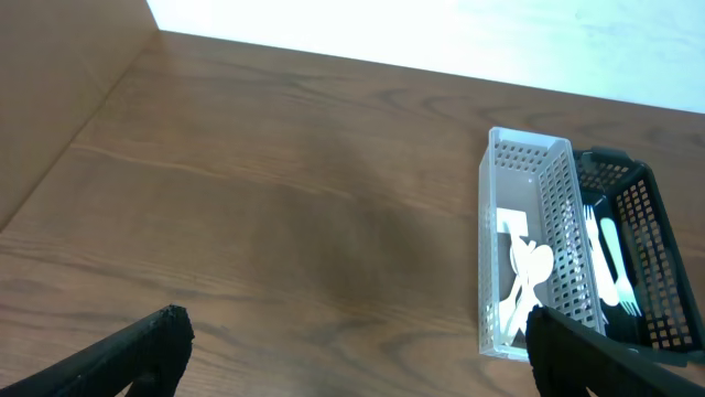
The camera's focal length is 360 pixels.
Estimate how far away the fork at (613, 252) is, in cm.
53.6
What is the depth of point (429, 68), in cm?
76.0
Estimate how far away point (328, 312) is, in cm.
49.3
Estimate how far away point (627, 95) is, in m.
0.727
